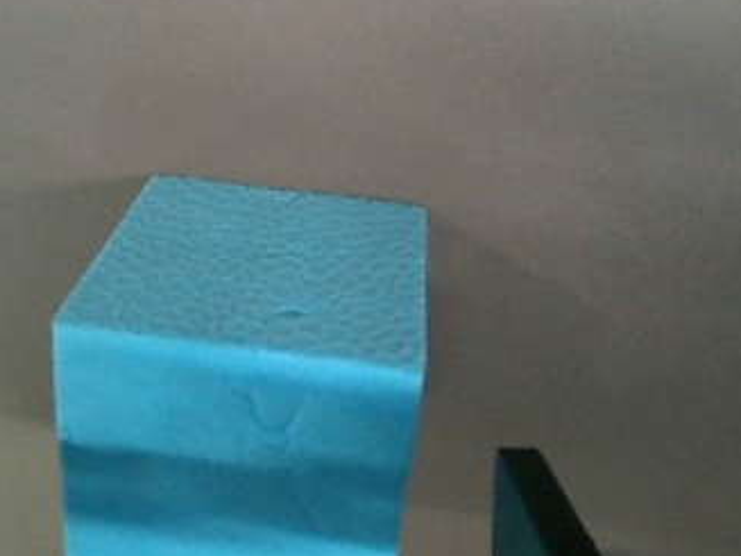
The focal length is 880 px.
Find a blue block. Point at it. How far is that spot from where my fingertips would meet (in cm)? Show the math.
Where the fingertips would meet: pixel (237, 492), depth ≈ 16.4 cm
Blue block: pixel (243, 332), depth ≈ 13.3 cm
Ahead = object depth − fingertip depth = 13.3 − 16.4 = -3.1 cm
Right of the fingertips ≈ 0.3 cm
Down from the fingertips ≈ -3.6 cm
Distance = √(ahead² + right² + down²) = √((-3.1)² + 0.3² + (-3.6)²) = 4.8 cm
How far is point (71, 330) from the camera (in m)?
0.131
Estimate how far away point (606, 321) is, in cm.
19.0
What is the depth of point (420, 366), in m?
0.129
